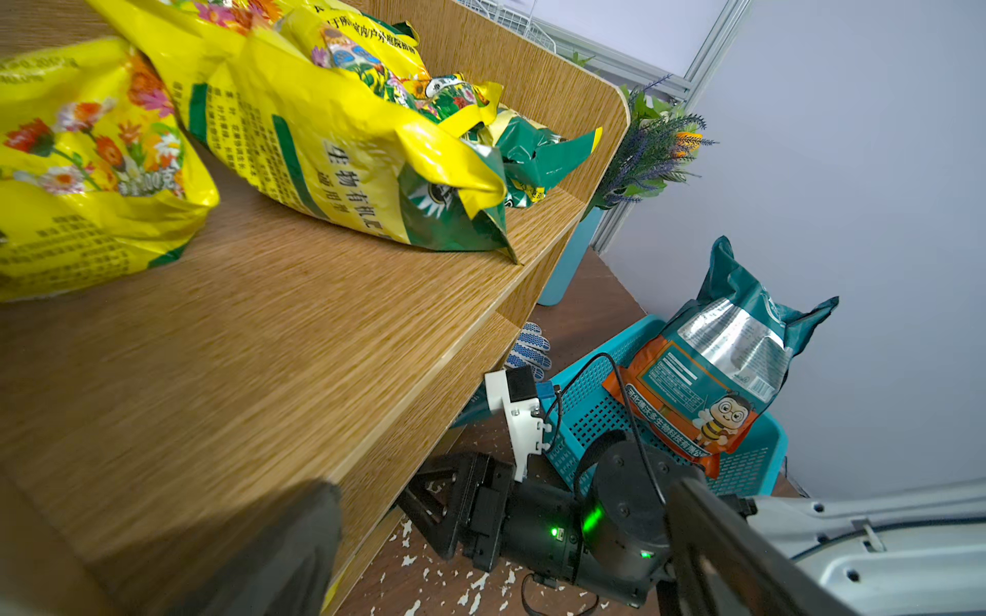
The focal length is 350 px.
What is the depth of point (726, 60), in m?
0.73
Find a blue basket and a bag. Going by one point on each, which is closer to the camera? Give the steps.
Blue basket: pixel (593, 414), depth: about 54.8 cm
Bag: pixel (706, 375), depth: about 44.5 cm
Depths: 44.5 < 54.8
Closer: bag
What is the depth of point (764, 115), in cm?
67.3
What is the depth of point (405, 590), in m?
0.34
